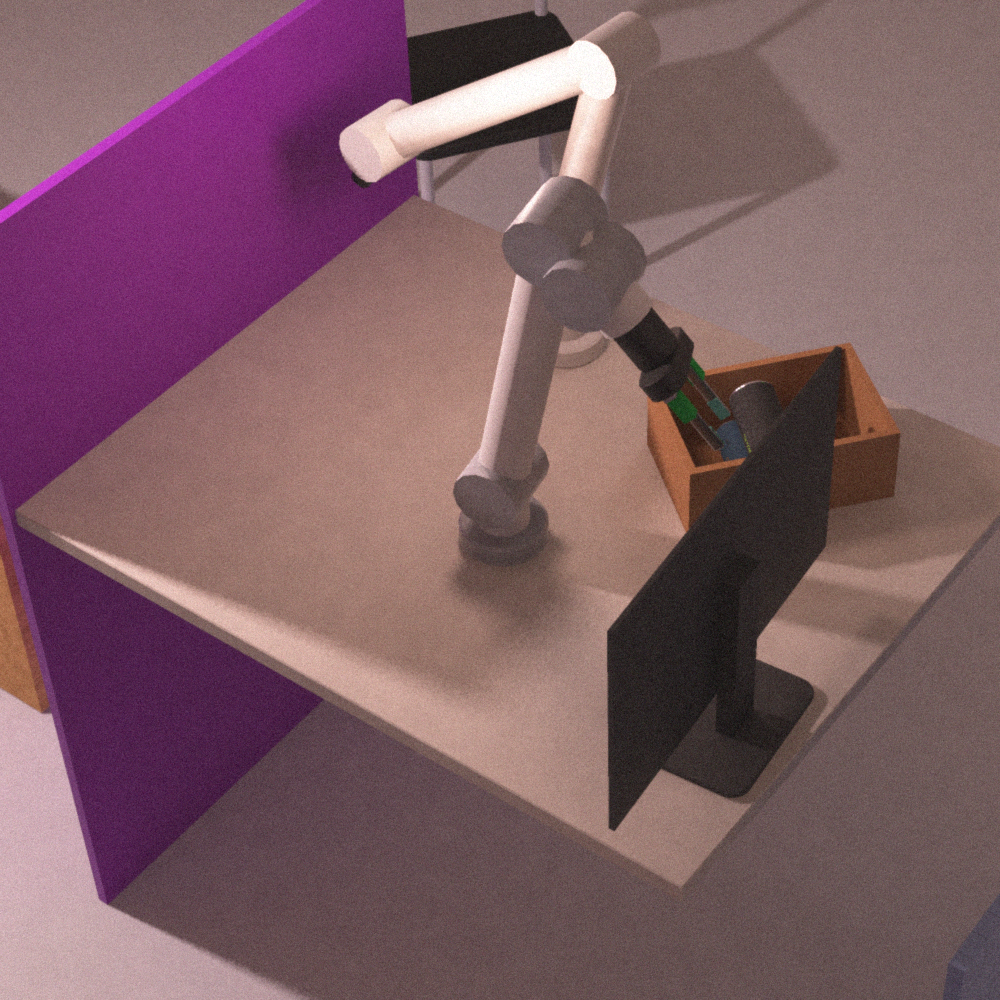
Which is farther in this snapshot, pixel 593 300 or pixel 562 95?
pixel 562 95

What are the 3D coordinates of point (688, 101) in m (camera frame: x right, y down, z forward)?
(0.449, -0.949, 5.622)

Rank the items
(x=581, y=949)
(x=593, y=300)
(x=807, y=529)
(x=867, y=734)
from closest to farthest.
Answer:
(x=593, y=300)
(x=807, y=529)
(x=581, y=949)
(x=867, y=734)

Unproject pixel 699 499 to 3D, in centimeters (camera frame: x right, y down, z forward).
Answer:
(27.1, -0.1, 321.0)

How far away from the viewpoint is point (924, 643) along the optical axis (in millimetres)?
4330

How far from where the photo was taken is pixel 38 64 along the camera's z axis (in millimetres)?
5845

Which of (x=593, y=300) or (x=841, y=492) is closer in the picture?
(x=593, y=300)

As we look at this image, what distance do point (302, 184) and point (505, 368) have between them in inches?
28.93

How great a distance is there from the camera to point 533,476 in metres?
3.18

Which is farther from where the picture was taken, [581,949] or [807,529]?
[581,949]

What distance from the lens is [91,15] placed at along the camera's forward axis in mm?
6000

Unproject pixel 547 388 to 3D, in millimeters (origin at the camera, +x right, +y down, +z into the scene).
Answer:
(61, -143, 3037)

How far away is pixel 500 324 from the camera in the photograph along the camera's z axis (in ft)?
11.84

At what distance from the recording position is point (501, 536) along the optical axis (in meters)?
3.22

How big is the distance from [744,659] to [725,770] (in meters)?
0.15

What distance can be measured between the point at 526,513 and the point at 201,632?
0.86 m

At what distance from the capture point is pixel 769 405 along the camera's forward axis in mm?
3248

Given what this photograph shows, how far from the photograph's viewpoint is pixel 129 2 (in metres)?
6.04

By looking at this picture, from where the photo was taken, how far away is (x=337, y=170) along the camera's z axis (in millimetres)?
3654

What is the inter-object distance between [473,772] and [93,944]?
3.945 ft

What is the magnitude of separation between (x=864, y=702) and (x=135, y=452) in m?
1.49

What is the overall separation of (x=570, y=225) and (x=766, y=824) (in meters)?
1.56

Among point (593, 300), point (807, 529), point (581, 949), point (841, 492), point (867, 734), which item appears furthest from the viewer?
point (867, 734)
